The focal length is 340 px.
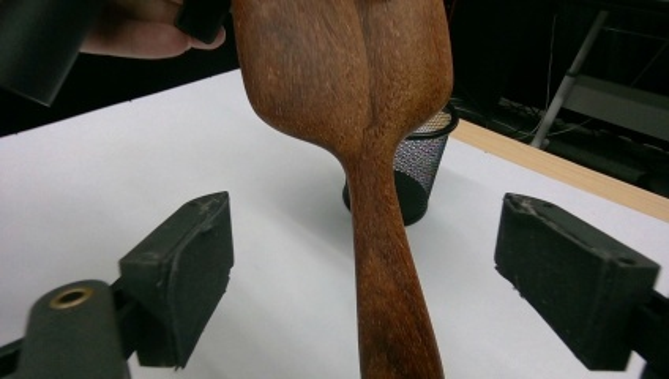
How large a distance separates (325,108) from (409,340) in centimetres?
8.1

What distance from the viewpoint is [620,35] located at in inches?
52.86

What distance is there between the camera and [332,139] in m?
0.117

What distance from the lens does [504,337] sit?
0.765 feet

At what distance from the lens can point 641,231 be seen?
32.2 cm

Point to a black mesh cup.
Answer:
(423, 169)

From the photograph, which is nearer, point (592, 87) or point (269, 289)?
point (269, 289)

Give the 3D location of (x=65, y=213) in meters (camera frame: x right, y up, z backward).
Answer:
(-0.235, -0.022, -0.298)

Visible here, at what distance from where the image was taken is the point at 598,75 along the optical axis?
1.454 meters

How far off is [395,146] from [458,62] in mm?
1932

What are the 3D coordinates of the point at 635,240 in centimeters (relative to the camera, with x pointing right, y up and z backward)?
(27.5, -4.7, -31.1)

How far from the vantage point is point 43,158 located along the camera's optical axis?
356 mm

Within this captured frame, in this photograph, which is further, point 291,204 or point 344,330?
point 291,204

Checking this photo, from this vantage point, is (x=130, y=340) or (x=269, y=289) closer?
(x=130, y=340)

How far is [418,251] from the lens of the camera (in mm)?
288

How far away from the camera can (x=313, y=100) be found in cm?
11.6

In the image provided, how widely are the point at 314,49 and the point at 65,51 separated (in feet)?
0.290

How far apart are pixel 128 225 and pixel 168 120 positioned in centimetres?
18.0
